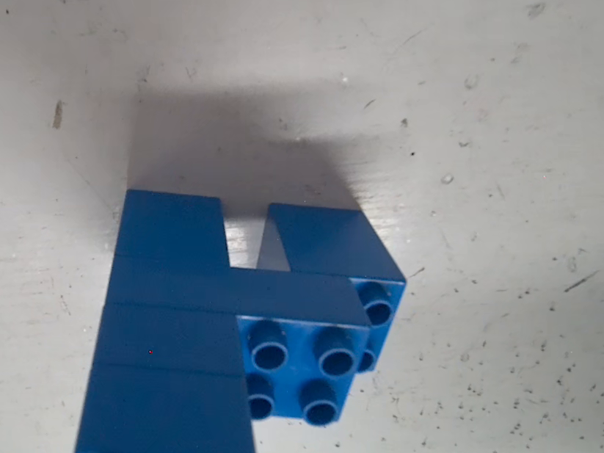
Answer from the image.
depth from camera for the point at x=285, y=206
approx. 17 centimetres
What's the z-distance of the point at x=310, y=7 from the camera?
approx. 14 centimetres
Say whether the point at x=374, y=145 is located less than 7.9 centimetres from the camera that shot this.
no
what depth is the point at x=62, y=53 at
approx. 13 centimetres
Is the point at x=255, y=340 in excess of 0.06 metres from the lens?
yes
